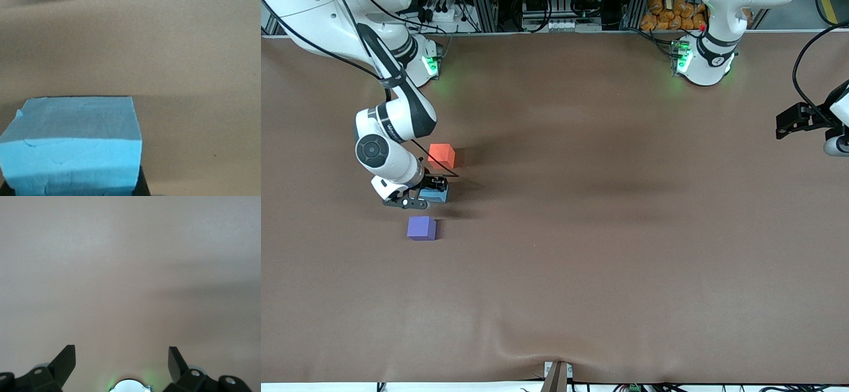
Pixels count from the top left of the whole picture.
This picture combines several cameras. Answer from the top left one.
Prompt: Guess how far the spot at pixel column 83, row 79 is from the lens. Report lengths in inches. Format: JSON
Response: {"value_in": 6.6}

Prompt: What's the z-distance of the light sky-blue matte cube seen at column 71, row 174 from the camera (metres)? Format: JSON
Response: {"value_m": 0.127}

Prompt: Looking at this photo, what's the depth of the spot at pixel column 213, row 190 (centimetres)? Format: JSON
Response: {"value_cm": 20.3}

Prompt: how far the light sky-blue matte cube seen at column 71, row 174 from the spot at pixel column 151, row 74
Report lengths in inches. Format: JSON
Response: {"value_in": 2.9}

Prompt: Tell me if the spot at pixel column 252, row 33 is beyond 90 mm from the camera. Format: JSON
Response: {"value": true}

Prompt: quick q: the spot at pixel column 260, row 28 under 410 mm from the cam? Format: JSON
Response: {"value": true}

